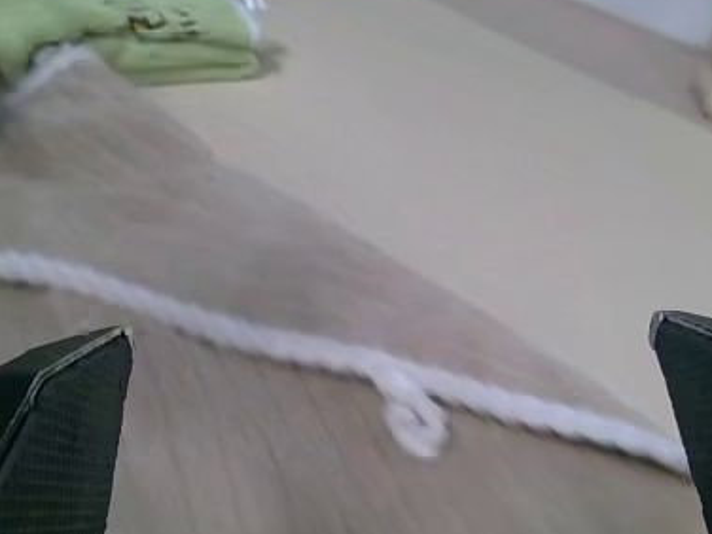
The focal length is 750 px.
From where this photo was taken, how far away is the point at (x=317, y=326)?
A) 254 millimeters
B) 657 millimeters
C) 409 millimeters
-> A
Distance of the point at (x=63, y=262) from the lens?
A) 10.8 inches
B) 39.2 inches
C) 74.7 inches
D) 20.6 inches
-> A
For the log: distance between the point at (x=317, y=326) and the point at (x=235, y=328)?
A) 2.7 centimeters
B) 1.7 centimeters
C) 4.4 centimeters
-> A
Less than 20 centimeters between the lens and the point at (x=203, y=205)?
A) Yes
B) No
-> B
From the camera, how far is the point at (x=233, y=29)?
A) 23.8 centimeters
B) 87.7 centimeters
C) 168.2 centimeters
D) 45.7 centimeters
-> D
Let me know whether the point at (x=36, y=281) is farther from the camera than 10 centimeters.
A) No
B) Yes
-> B
